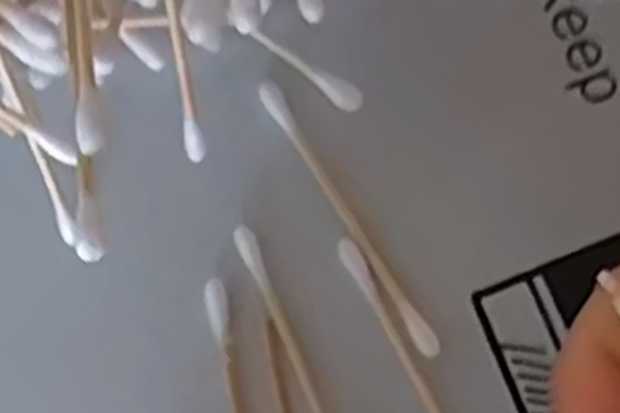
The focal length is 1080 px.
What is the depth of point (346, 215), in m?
0.237
